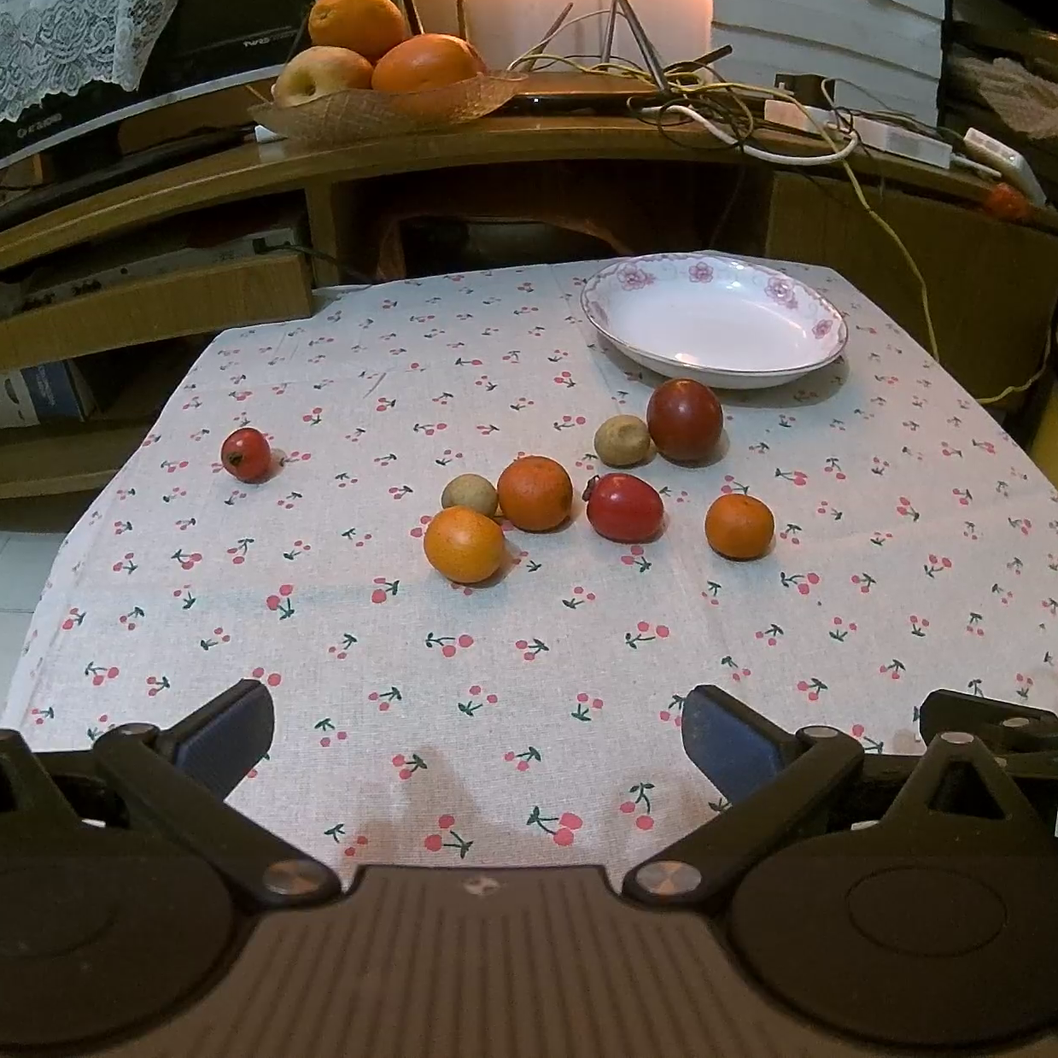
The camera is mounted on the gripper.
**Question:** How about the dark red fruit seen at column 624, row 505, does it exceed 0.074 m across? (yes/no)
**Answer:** no

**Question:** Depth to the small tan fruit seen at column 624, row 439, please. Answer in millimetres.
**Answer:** 312

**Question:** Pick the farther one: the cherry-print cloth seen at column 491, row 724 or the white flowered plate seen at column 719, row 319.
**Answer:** white flowered plate

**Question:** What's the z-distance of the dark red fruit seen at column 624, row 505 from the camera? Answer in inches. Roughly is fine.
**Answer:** 11

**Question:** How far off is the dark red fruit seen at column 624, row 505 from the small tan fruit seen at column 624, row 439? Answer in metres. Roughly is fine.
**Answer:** 0.05

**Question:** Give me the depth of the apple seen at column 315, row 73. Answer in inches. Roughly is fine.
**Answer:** 15

